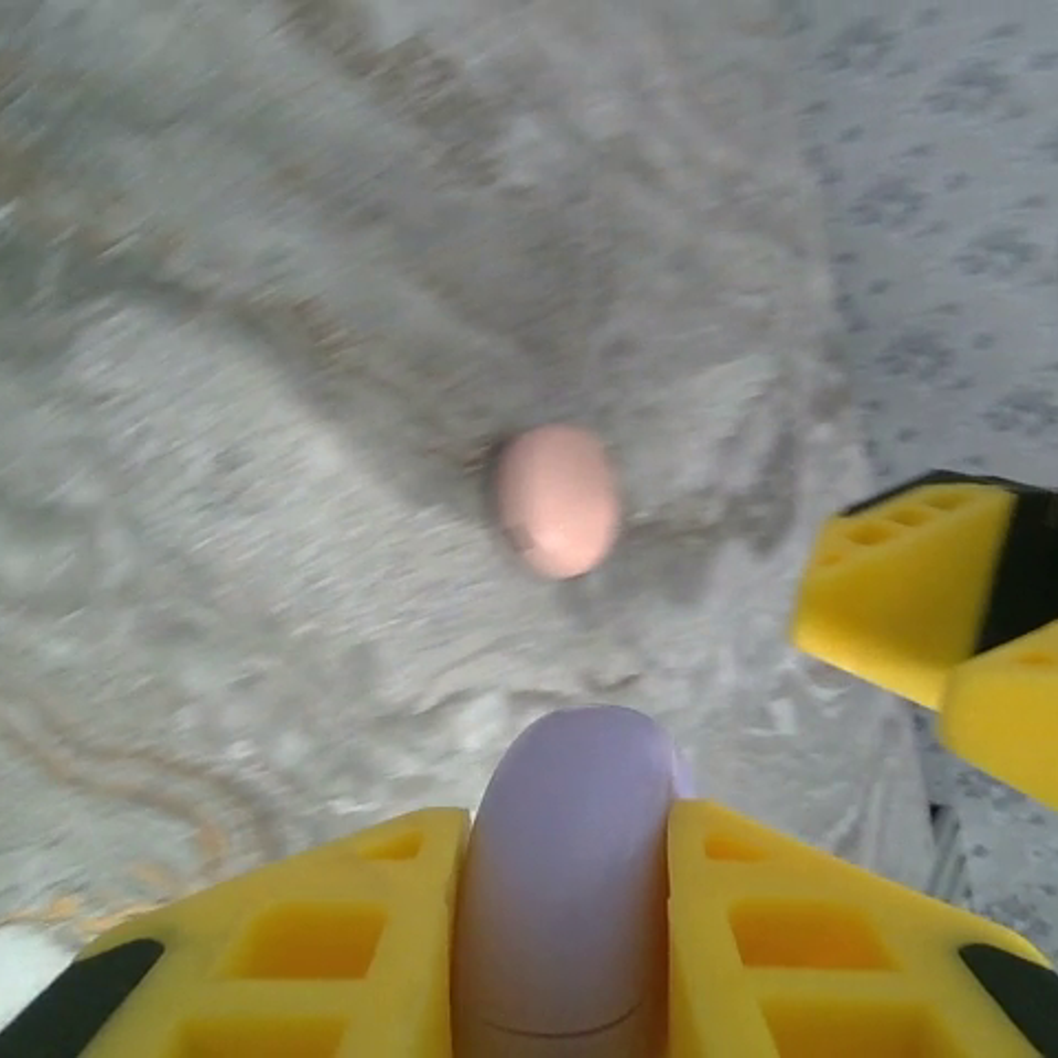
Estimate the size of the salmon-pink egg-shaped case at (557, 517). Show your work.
True size ≈ 4.9 cm
Edge pixels: (544, 425), (566, 578)
Apparent size = √((566 - 544)² + (578 - 425)²) = 155 px
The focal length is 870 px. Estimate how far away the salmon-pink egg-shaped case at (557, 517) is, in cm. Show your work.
Distance = focal length × true size / apparent size = 870 × 4.9 / 155 = 27.5 cm
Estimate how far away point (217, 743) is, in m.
0.19
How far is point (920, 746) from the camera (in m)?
0.71
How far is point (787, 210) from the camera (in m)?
0.54
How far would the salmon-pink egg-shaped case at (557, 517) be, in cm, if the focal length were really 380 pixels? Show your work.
Distance = focal length × true size / apparent size = 380 × 4.9 / 155 = 12.0 cm
